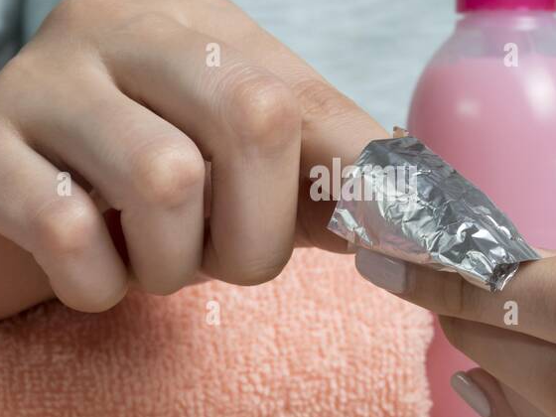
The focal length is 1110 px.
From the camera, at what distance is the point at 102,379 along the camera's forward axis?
39cm

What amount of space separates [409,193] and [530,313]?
5cm

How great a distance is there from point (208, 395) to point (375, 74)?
39cm

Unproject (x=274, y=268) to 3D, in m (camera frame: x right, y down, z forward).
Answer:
(0.00, 0.02, 0.34)

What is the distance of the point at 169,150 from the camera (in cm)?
32

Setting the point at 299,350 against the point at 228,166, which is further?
the point at 299,350

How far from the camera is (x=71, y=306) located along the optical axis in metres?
0.35

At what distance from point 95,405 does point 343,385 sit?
9 centimetres

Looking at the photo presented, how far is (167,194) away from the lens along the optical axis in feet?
1.03

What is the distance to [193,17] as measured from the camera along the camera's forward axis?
0.39 meters

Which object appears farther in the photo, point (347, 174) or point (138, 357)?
point (138, 357)

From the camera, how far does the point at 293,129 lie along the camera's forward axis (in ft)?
1.06

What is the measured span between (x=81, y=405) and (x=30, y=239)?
0.27 feet

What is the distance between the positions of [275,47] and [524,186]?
0.11 metres

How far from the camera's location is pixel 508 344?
0.33 m

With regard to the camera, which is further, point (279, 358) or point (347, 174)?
point (279, 358)

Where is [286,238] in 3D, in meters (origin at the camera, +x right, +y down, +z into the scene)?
(0.00, 0.01, 0.34)

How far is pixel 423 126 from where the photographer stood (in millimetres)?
437

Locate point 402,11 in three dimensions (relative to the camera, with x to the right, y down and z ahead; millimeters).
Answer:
(83, -131, 739)

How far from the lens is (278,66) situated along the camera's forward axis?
37 cm

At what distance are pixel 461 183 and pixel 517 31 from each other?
0.46 ft
